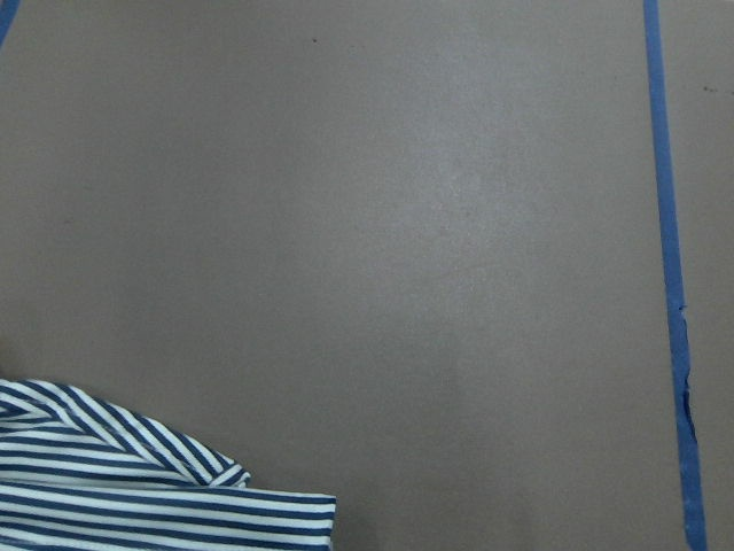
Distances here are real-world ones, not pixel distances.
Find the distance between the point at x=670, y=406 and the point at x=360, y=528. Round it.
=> About 17 centimeters.
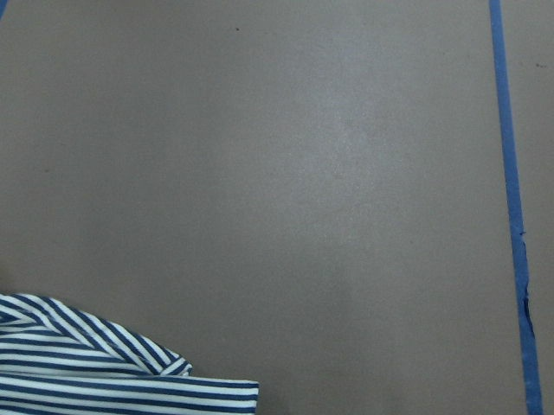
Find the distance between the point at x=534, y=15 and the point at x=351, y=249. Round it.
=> About 28 centimeters.
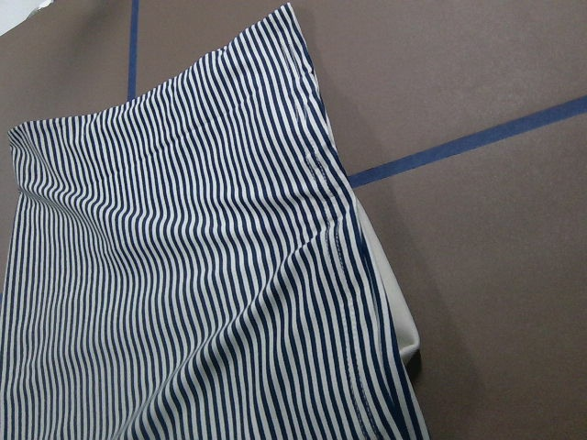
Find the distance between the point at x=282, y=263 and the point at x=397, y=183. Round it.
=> About 9 centimeters.
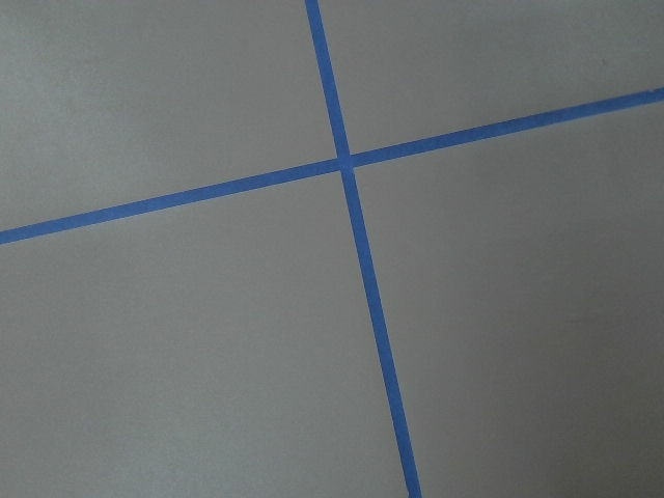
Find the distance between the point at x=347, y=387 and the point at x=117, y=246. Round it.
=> About 21 centimeters.
